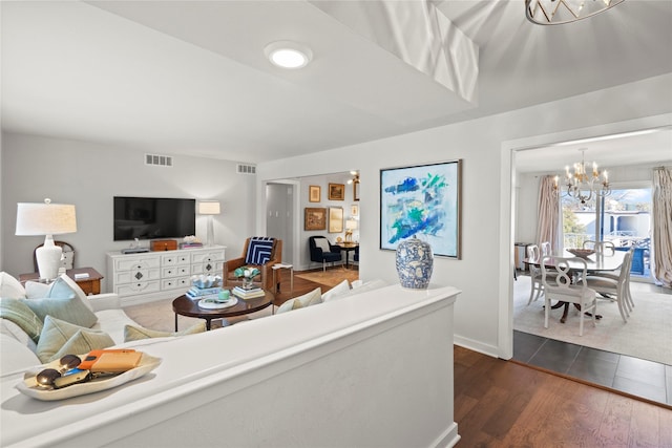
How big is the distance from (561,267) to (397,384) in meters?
3.27

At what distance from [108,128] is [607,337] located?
619 centimetres

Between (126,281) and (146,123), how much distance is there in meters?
2.45

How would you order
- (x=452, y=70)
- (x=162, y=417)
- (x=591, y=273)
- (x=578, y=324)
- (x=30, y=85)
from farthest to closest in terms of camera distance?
(x=591, y=273) → (x=578, y=324) → (x=30, y=85) → (x=452, y=70) → (x=162, y=417)

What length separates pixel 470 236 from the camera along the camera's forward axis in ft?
10.9

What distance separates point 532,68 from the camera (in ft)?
7.06

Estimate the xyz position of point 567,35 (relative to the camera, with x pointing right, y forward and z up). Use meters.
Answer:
(1.28, 1.76, 1.05)

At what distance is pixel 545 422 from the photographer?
2152 mm

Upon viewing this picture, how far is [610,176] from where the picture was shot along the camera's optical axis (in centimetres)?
666

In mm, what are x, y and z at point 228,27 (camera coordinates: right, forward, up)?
(-394, 1164, 720)

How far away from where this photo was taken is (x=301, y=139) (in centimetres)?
425

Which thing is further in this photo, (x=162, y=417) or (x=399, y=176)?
(x=399, y=176)

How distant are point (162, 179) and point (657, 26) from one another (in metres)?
5.87

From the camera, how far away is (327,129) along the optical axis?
378 cm

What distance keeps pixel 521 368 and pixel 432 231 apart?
1.55 m

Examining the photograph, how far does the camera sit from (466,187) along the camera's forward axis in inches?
132

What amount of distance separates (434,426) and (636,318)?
4049 millimetres

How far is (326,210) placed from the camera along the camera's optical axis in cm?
798

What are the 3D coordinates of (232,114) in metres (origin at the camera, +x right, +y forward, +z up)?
(-1.05, 3.23, 1.11)

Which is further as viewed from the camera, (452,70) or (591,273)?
(591,273)

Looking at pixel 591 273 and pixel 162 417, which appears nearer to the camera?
pixel 162 417

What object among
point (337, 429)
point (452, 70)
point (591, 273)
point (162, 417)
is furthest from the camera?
point (591, 273)

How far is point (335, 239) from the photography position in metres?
8.31
